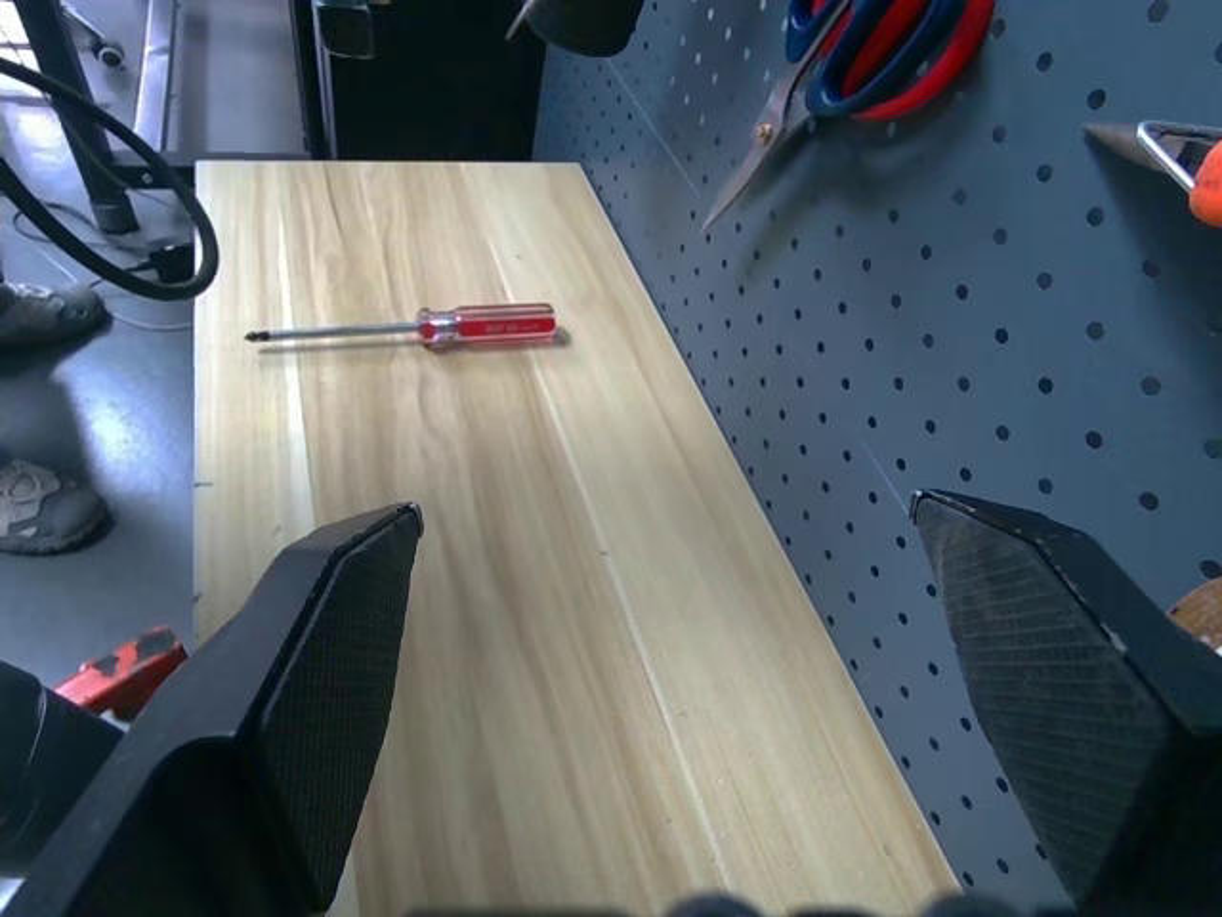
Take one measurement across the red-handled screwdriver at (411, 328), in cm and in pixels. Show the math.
Physical size ≈ 17.9 cm
Opposite edges: (247, 338), (554, 321)
Size in pixels = √((554 - 247)² + (338 - 321)²) = 307 px
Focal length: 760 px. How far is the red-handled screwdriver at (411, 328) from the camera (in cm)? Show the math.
Depth = focal length × physical size / size in pixels = 760 × 17.9 / 307 = 44.3 cm
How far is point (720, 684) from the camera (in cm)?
35.1
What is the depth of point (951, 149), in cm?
26.2
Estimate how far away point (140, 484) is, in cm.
106.8
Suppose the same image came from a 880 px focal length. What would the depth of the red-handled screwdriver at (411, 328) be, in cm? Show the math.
Depth = focal length × physical size / size in pixels = 880 × 17.9 / 307 = 51.3 cm
